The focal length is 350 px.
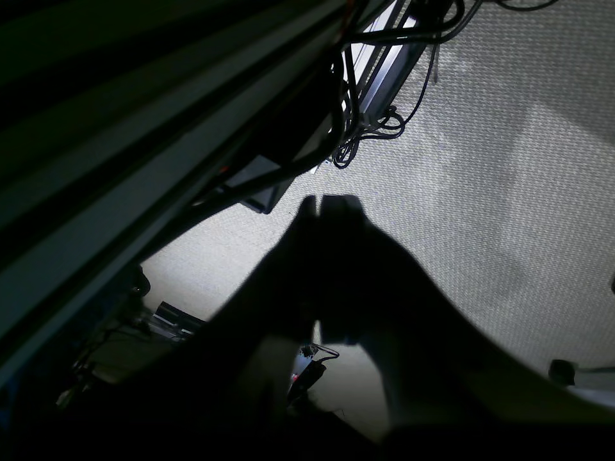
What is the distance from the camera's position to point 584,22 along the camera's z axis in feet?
1.182

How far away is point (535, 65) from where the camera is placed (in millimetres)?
402

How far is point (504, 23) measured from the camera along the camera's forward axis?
0.388m

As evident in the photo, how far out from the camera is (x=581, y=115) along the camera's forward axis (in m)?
0.417

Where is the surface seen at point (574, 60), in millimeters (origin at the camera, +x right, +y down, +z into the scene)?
(313, -199, 384)

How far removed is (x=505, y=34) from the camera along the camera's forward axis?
0.395 m

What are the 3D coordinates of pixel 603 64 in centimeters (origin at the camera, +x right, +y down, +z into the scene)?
(34.2, -19.2, 37.6)

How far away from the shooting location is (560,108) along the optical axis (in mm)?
421

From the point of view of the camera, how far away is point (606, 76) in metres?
0.382

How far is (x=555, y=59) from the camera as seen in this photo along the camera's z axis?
1.284ft

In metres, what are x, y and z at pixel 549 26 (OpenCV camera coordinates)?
(0.274, -0.231, 0.374)

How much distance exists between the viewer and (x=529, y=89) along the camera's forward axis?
421 mm
